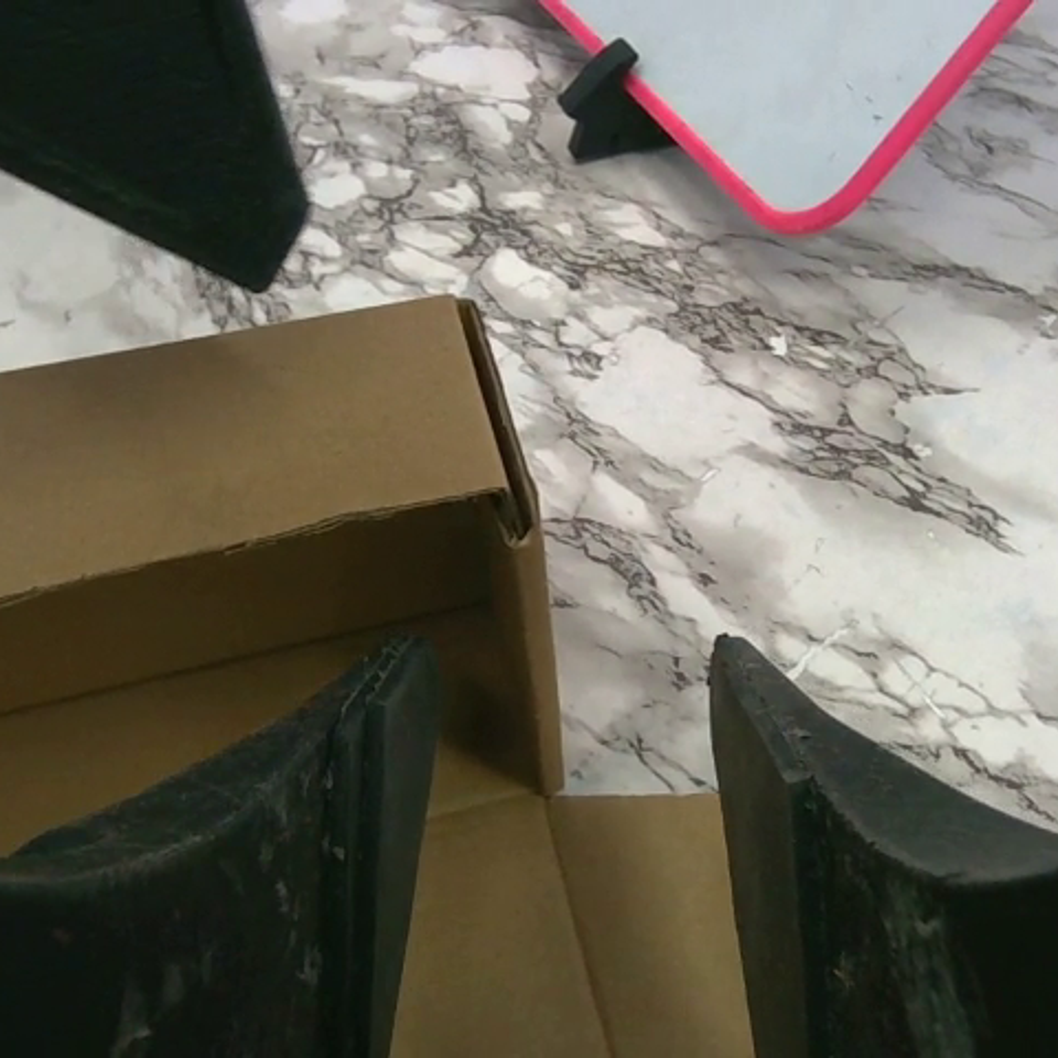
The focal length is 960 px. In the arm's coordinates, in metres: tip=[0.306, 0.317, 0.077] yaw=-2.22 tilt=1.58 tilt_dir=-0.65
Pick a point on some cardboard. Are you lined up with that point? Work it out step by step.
Cardboard: pixel (23, 574)
Where the gripper would land if lowered vertically: (569, 656)
Offset right in the image ≈ -0.068 m
Offset up in the image ≈ -0.008 m (measured in the arm's xy plane; from this camera angle, the point appears above the landing spot)
Image right, in the arm's axes = (cos(yaw), sin(yaw)) = (cos(-2.22), sin(-2.22)) = (-0.605, -0.797)
Image up, in the arm's axes = (-sin(yaw), cos(yaw)) = (0.797, -0.605)
Move = offset right × image right + offset up × image up = -0.068 × (-0.605, -0.797) + (-0.008) × (0.797, -0.605) = (0.035, 0.059) m
New position = tip + move = (0.306, 0.317) + (0.035, 0.059) = (0.341, 0.376) m
Distance to move = √(0.035² + 0.059²) = 0.069 m
Lined up (within 0.02 m)? 0.069 ≥ 0.02, so no
